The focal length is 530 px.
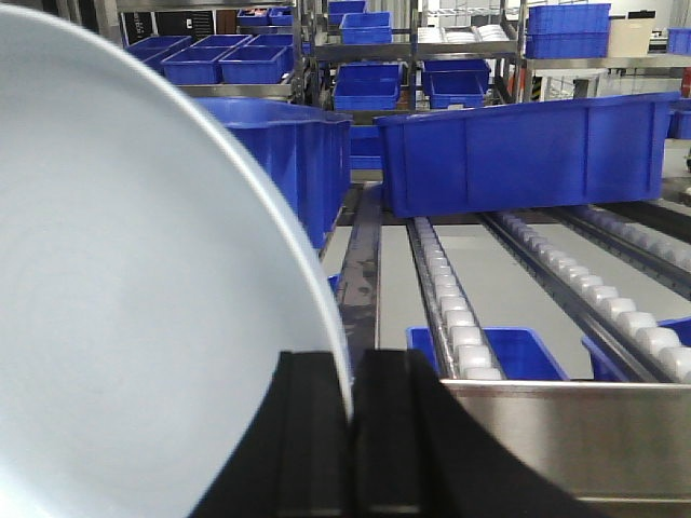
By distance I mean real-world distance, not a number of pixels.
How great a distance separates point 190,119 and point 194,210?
2.3cm

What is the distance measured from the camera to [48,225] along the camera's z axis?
0.14m

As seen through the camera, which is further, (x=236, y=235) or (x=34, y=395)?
(x=34, y=395)

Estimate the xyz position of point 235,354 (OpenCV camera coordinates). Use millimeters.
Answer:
(-28, 29, 133)

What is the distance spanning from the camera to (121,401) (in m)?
0.15

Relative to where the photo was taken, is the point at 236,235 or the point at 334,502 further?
the point at 236,235

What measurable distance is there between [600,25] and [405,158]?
2.03 meters

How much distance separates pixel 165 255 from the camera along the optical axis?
13.3cm

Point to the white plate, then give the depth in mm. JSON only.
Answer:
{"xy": [131, 302], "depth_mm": 139}

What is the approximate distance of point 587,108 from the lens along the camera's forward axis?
79.8 cm

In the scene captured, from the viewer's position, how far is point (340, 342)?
10.6 centimetres

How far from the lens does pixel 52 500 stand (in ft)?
0.50

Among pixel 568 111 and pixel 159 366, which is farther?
pixel 568 111

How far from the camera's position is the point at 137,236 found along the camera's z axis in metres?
0.13

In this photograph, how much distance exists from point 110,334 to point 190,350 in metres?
0.02

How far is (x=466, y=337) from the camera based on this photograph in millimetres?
398

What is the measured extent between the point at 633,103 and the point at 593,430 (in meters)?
0.67

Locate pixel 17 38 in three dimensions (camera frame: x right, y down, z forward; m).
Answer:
(-0.070, -0.044, 0.112)
